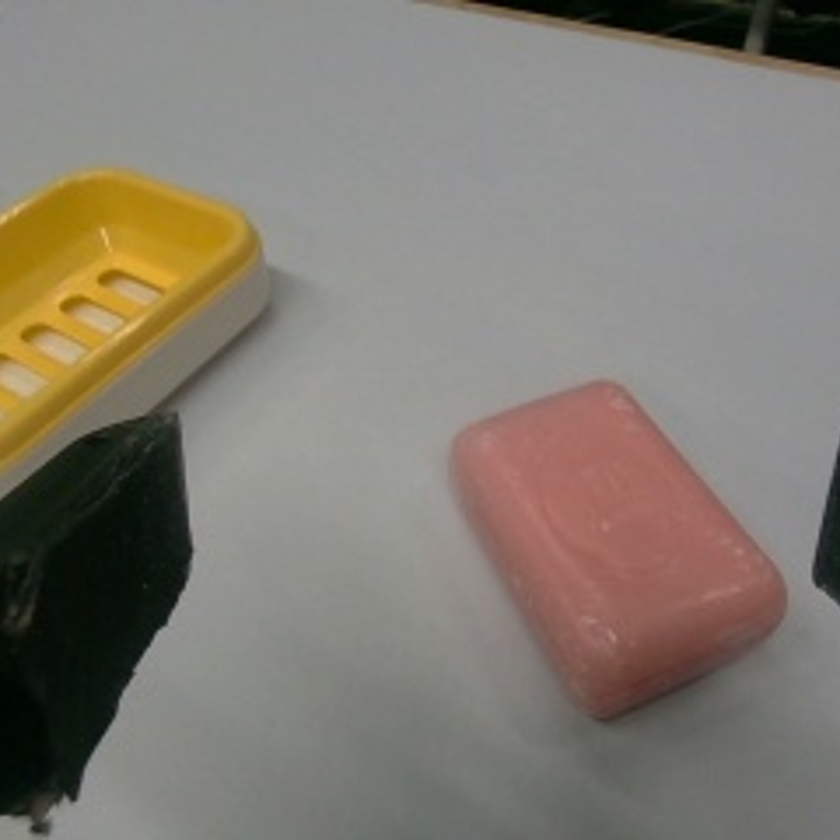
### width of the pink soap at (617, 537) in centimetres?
5

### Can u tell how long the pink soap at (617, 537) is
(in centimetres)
8

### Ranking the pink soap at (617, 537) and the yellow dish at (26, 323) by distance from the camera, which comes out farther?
yellow dish

